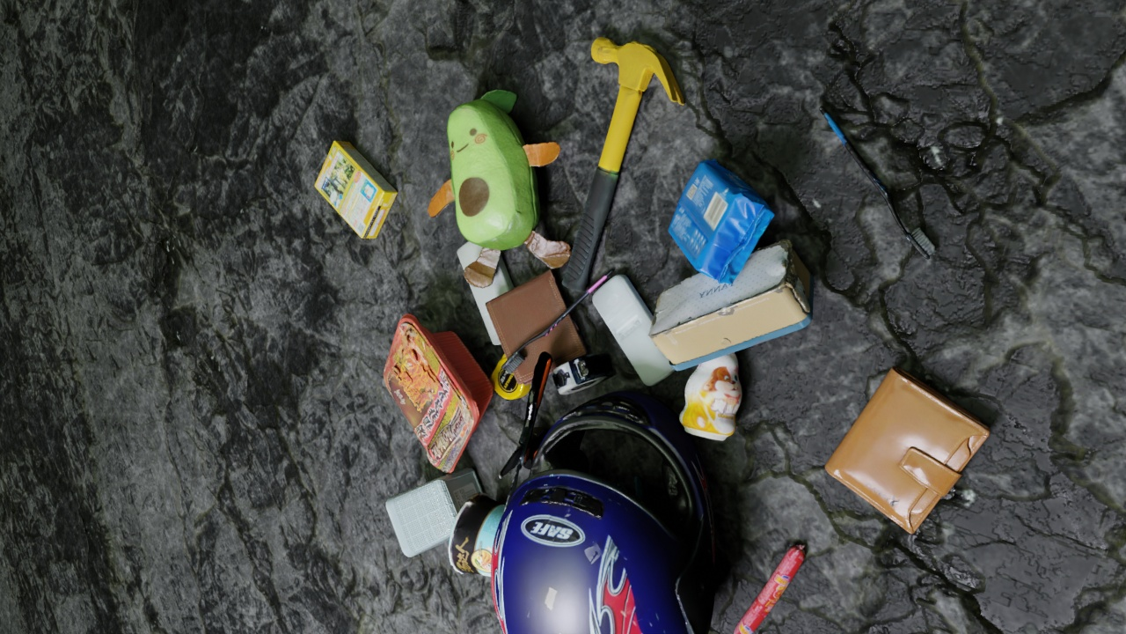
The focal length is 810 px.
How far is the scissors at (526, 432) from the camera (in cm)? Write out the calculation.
Opposite edges: (552, 356), (509, 487)
Real size across the line of sight ≈ 16.5 cm
Size in the image = √((552 - 509)² + (487 - 356)²) = 138 px
Depth = focal length × real size / size in the image = 810 × 16.5 / 138 = 96.8 cm
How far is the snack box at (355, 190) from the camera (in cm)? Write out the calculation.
Opposite edges: (324, 158), (385, 221)
Real size across the line of sight ≈ 13.3 cm
Size in the image = √((385 - 324)² + (221 - 158)²) = 88 px
Depth = focal length × real size / size in the image = 810 × 13.3 / 88 = 122.4 cm
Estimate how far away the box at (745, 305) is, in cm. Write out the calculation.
Opposite edges: (652, 340), (811, 277)
Real size across the line of sight ≈ 18.2 cm
Size in the image = √((811 - 652)² + (340 - 277)²) = 171 px
Depth = focal length × real size / size in the image = 810 × 18.2 / 171 = 86.2 cm
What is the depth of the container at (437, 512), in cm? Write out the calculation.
Opposite edges: (393, 529), (482, 490)
Real size across the line of sight ≈ 13.8 cm
Size in the image = √((482 - 393)² + (529 - 490)²) = 97 px
Depth = focal length × real size / size in the image = 810 × 13.8 / 97 = 115.2 cm
